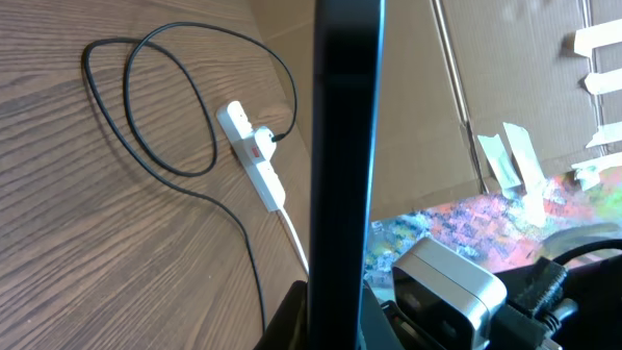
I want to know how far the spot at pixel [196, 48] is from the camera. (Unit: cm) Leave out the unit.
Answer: 55.5
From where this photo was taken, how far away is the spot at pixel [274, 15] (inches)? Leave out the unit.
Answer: 35.2
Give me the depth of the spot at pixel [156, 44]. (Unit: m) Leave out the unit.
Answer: 0.456
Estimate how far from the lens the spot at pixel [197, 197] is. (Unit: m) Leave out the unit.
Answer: 0.442
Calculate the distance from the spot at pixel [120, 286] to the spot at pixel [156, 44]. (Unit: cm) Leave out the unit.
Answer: 31.7
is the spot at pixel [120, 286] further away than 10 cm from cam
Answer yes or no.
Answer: Yes
